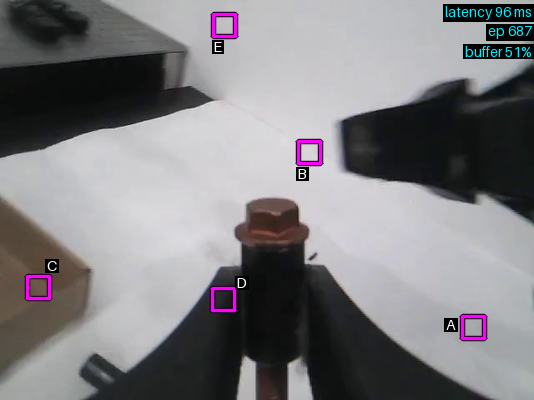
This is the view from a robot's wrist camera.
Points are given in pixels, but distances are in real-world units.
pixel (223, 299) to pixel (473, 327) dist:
0.47 m
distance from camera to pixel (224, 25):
0.70 m
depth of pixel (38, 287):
0.36 m
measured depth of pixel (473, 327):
0.47 m
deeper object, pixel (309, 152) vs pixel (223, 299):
pixel (309, 152)
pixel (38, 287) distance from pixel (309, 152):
0.46 m
